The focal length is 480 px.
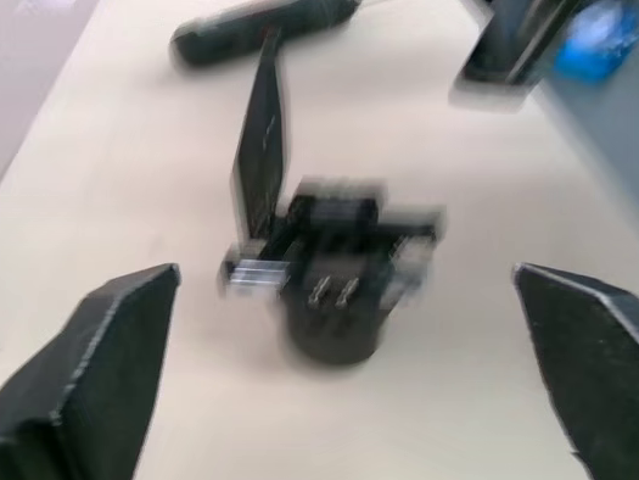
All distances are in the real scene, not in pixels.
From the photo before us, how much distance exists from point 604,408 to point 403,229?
0.11 m

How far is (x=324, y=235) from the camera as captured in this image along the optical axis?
176 mm

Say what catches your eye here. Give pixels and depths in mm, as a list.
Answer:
- electric screwdriver (268, 26): 403 mm

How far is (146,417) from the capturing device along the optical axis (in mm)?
79

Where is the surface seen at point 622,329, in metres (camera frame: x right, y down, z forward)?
(0.044, 0.013, 0.069)

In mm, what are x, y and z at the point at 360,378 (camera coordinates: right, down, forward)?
(18, 60, 209)

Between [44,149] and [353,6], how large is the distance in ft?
0.94

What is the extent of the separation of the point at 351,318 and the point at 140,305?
0.356ft

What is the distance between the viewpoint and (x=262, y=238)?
179 millimetres

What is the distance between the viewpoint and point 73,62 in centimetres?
41.5

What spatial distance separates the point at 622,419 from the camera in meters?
0.07

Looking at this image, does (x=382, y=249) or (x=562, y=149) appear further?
(x=562, y=149)

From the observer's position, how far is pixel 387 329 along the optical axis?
221 mm

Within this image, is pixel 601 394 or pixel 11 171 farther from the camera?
pixel 11 171

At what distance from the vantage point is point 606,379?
72 mm

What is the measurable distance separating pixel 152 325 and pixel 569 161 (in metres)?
0.30

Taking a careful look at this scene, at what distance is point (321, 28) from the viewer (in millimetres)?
428

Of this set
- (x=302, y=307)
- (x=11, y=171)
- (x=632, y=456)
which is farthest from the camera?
(x=11, y=171)
